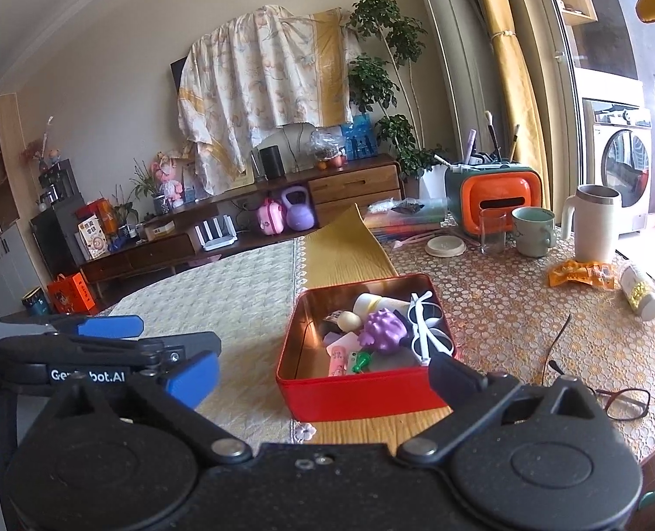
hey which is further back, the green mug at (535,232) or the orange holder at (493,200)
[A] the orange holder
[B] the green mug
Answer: [A]
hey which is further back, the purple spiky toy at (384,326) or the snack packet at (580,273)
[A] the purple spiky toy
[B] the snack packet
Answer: [B]
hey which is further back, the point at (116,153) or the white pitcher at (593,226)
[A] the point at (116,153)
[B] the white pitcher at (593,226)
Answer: [A]
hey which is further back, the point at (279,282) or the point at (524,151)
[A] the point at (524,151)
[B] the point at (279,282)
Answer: [A]
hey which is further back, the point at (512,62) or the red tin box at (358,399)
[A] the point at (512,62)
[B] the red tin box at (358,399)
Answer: [A]
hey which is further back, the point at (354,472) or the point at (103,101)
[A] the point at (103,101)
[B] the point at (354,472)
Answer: [A]
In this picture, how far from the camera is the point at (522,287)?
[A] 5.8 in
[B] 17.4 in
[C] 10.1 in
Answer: [B]
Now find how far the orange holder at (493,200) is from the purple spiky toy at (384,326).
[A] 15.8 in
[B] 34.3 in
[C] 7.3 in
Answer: [A]
